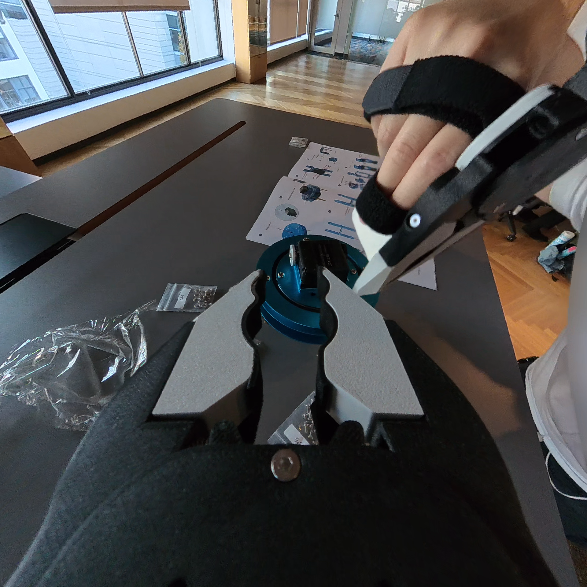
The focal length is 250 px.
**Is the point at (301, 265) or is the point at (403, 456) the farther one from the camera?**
It would be the point at (301, 265).

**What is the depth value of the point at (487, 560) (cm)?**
It's about 3.9 centimeters away.

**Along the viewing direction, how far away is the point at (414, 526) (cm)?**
The point at (414, 526) sits about 4.2 centimeters away.

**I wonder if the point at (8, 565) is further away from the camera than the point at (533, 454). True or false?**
False.

